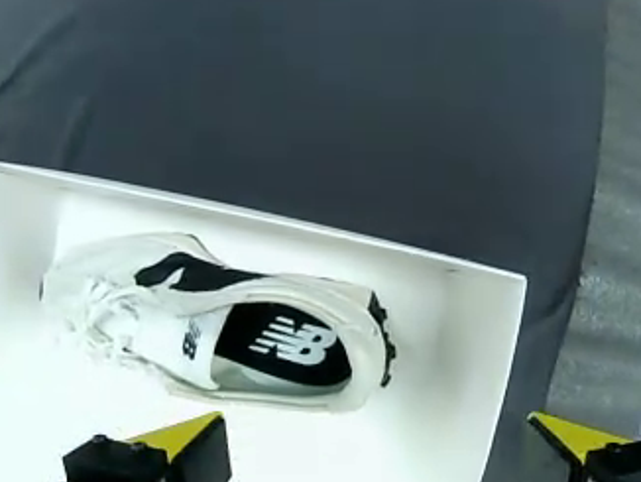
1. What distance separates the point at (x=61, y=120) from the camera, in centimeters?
That's 36.0 cm.
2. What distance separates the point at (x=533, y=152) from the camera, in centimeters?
That's 32.4 cm.
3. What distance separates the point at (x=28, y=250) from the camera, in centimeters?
That's 31.2 cm.
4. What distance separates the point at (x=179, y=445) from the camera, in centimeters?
That's 8.4 cm.
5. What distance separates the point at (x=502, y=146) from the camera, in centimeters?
That's 32.6 cm.
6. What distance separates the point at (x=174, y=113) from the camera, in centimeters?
That's 34.9 cm.
